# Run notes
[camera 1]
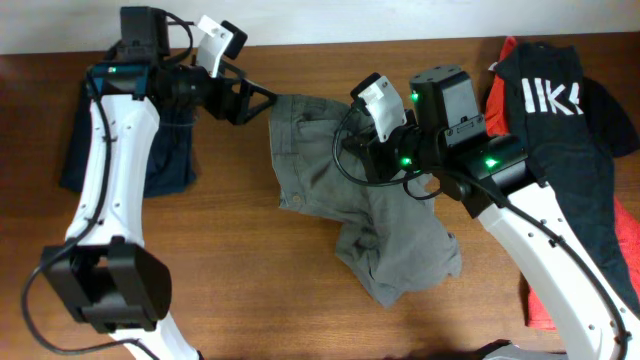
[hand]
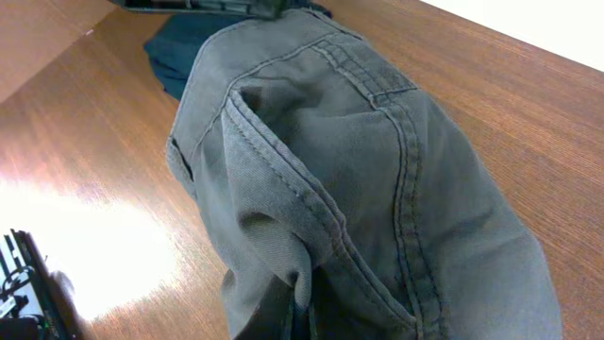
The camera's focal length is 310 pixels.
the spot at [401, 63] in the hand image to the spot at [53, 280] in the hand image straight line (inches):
24.6
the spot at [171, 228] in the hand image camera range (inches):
17.6
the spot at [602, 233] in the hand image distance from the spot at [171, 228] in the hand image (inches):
20.7
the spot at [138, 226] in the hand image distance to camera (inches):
18.2
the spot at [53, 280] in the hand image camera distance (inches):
18.0
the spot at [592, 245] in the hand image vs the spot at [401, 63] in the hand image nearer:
spot at [592, 245] in the hand image
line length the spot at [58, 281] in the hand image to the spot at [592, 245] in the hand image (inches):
27.1
